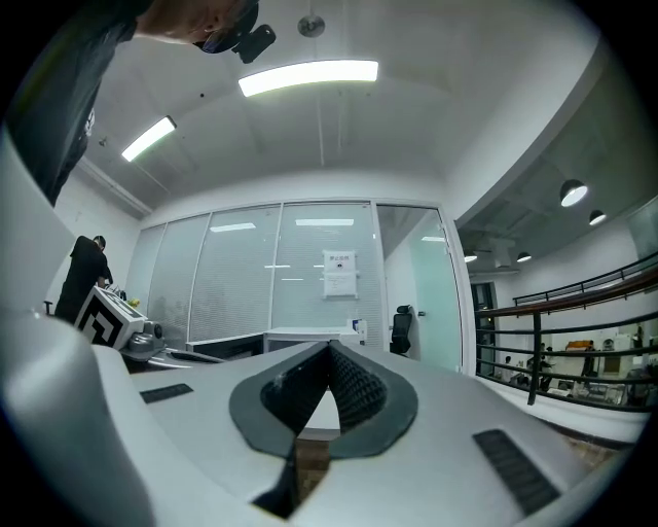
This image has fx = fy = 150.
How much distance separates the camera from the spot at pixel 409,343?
The camera is 228 centimeters from the spot at pixel 409,343.
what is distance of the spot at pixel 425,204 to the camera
About 171 centimeters from the camera.
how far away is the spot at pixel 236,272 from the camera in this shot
Estimated at 157 centimeters.
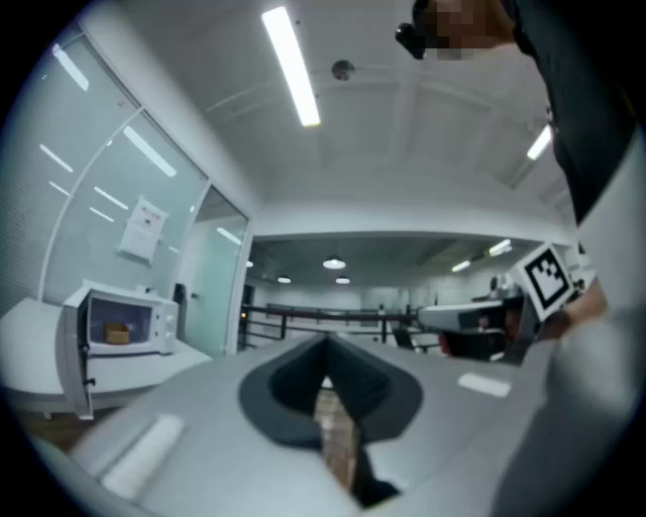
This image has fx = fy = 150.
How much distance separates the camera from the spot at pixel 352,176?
The camera is 240 centimeters from the spot at pixel 352,176.
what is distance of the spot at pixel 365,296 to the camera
About 605 centimeters from the camera.
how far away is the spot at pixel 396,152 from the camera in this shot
Estimated at 226 centimeters.
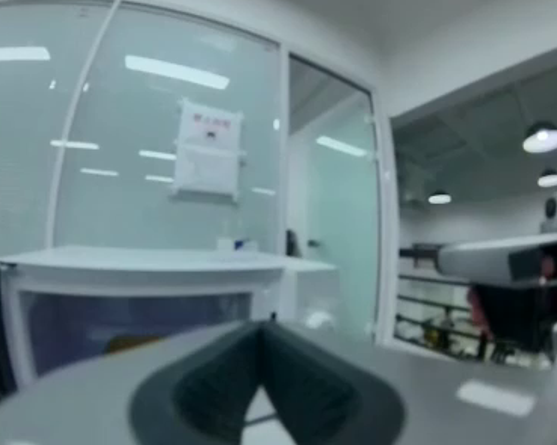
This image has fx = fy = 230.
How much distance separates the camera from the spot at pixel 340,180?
The camera is 196 centimeters from the spot at pixel 340,180.
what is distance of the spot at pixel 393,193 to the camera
About 172 centimeters from the camera.
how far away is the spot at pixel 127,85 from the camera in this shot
Estimated at 85 centimeters.
